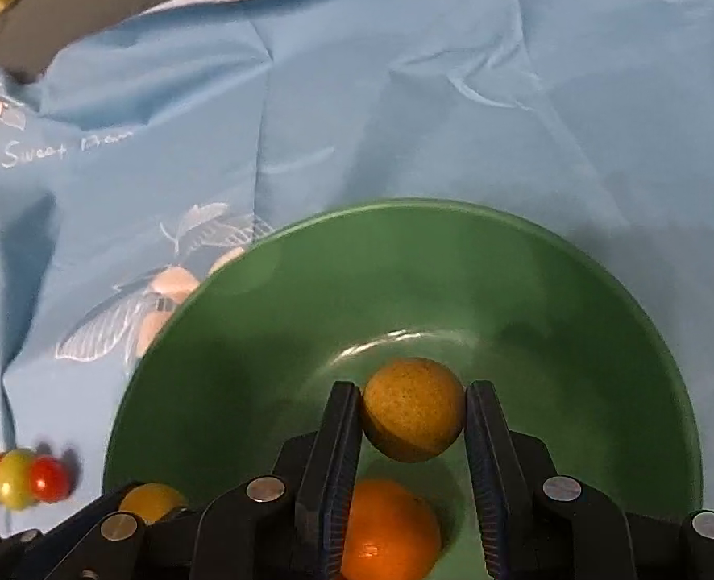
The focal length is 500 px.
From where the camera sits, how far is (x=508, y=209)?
26.2cm

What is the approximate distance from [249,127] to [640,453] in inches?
14.29

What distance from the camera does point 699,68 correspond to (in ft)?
0.892

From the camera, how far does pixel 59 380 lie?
29.2cm

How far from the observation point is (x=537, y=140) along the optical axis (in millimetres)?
284

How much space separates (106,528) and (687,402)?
139 millimetres

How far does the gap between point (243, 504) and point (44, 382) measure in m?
0.298

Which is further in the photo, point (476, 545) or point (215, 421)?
point (215, 421)

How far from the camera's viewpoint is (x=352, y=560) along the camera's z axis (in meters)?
0.159

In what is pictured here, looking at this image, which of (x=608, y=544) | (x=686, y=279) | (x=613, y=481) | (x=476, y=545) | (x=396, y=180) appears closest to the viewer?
(x=608, y=544)

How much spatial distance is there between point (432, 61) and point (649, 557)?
0.317 m

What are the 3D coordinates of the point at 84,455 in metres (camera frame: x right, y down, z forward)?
(-0.178, 0.107, 0.274)

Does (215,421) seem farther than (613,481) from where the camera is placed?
Yes

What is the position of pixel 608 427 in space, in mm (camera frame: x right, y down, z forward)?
(91, 52, 162)

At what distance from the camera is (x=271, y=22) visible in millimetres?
440

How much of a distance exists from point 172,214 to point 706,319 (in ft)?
1.170

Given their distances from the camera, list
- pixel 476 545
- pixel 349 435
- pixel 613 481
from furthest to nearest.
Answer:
pixel 476 545 > pixel 613 481 > pixel 349 435

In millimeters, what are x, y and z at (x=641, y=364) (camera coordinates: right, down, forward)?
(85, 24, 131)

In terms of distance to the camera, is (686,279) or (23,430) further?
(23,430)

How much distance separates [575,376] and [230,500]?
0.147 metres

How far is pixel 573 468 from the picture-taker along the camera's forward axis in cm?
17.5

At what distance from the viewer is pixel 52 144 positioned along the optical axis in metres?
0.475

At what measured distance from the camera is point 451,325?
0.720ft
